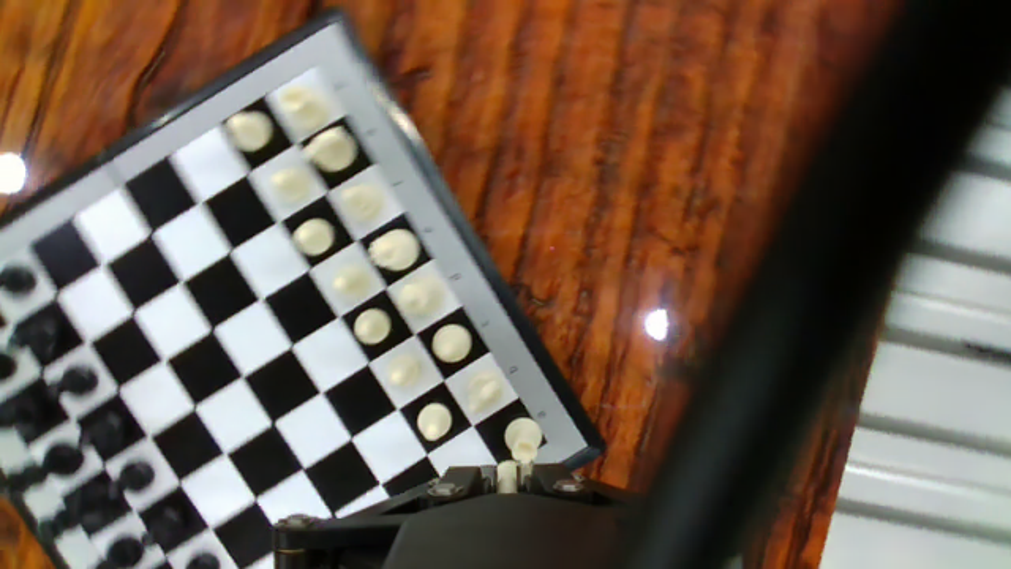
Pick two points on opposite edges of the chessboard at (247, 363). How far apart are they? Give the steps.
True size ~ 21.8 cm
Endpoints: (19, 501), (470, 229)
Apparent size = sqrt((470 - 19)**2 + (501 - 229)**2) = 527 px
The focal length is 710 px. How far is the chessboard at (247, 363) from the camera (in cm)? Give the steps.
Distance = focal length * true size / apparent size = 710 * 21.8 / 527 = 29.4 cm
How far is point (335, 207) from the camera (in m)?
0.289
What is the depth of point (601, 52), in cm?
30.5
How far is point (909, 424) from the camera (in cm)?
32.0
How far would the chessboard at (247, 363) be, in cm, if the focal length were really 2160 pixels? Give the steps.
Distance = focal length * true size / apparent size = 2160 * 21.8 / 527 = 89.4 cm
